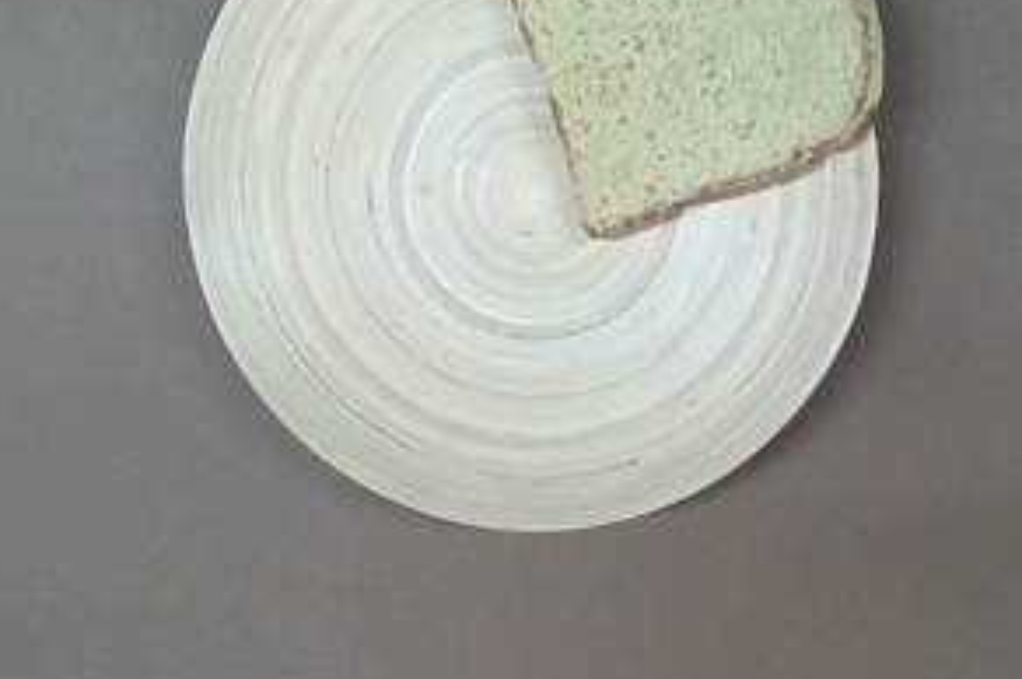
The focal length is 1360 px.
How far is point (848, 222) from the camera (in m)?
0.574
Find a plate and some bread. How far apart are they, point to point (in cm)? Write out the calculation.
Plate: at (509, 369), depth ≈ 61.9 cm
Bread: at (708, 54), depth ≈ 55.8 cm
Offset across the image ≈ 15.5 cm
Depth offset = 61.9 - 55.8 = 6.1 cm
Distance = √(offset across the image² + depth offset²) = √(15.5² + 6.1²) = 16.7 cm
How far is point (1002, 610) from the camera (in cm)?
63.7
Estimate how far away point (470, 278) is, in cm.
61.8
